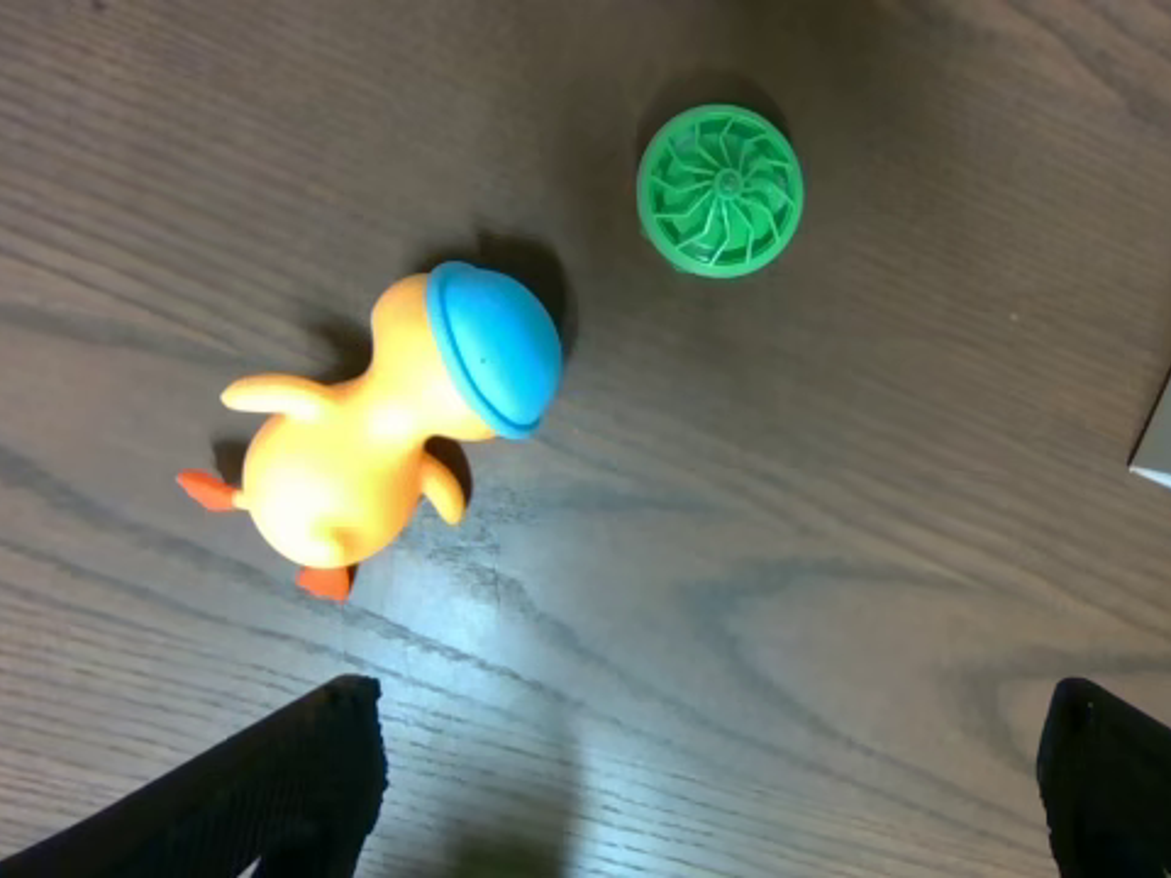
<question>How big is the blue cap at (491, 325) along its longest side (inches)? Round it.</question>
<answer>2</answer>
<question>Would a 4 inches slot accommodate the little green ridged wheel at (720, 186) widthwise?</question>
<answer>Yes.</answer>
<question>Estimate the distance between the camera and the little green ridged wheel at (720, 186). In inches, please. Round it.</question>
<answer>9</answer>
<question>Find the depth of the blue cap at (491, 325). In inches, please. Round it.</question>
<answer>8</answer>
